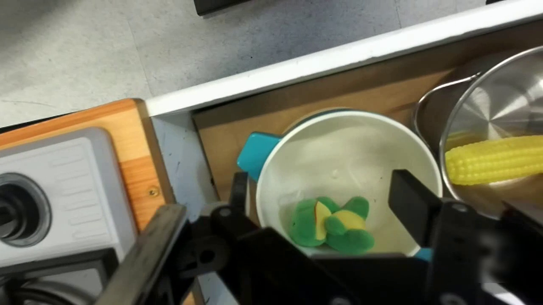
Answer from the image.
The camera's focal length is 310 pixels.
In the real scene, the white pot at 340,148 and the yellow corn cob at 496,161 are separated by 11cm, point to point.
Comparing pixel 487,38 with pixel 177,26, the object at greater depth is pixel 177,26.
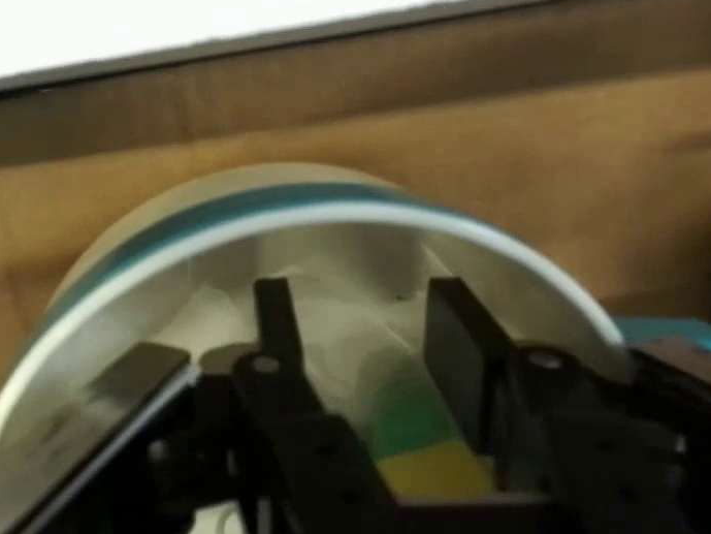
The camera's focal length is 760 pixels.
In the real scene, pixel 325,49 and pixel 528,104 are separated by 5cm, point to point.
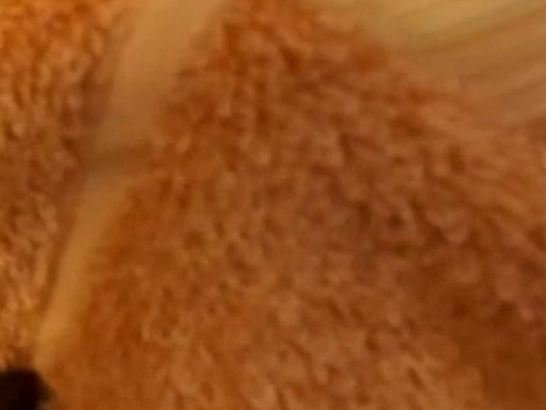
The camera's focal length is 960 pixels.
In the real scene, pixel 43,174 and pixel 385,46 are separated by 5cm, point to point.
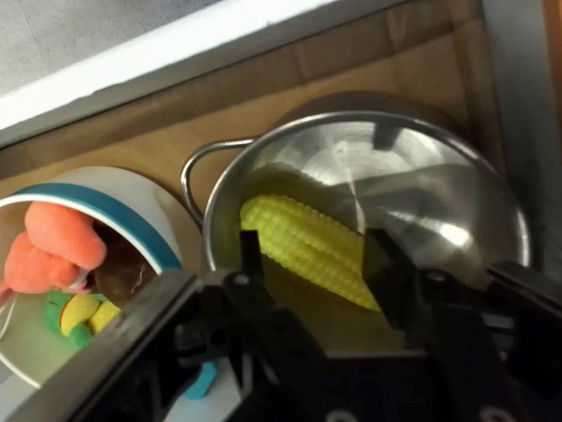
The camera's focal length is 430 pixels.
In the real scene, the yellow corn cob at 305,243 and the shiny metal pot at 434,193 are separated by 6cm, point to point.
